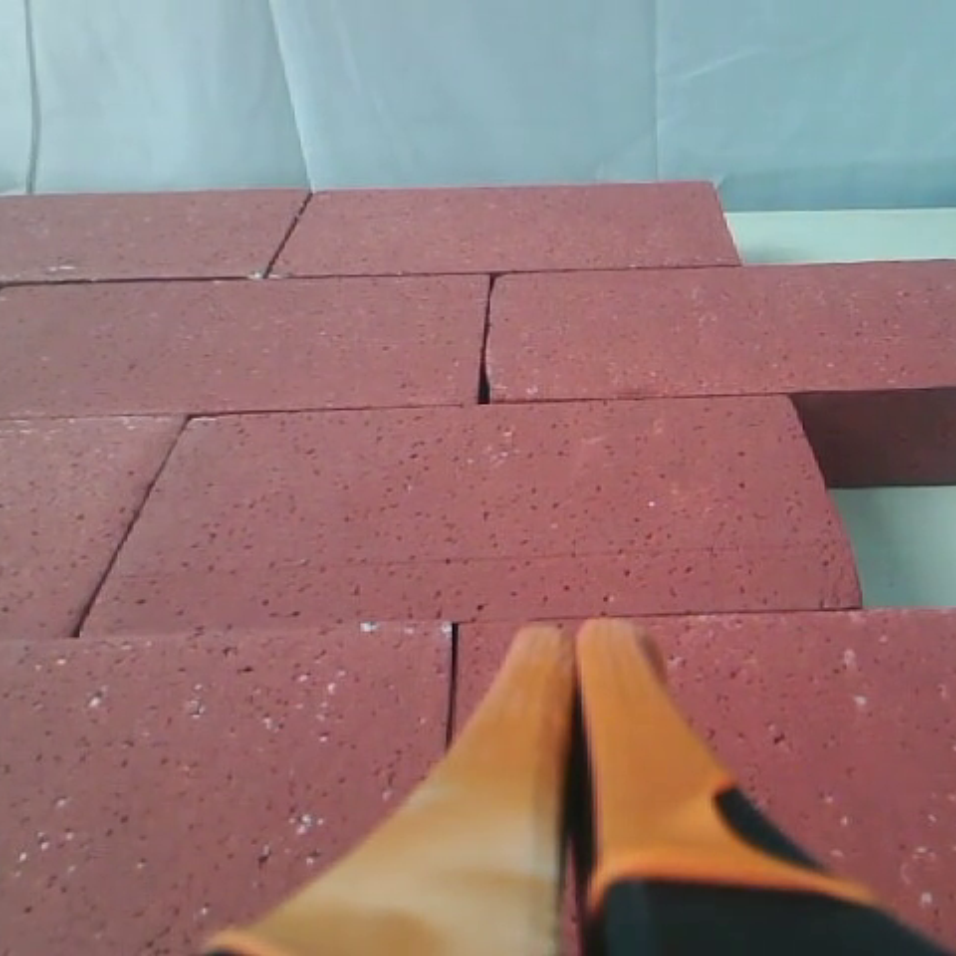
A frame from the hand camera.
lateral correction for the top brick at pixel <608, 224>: right 1.8 centimetres
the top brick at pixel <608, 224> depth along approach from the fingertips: 43.9 centimetres
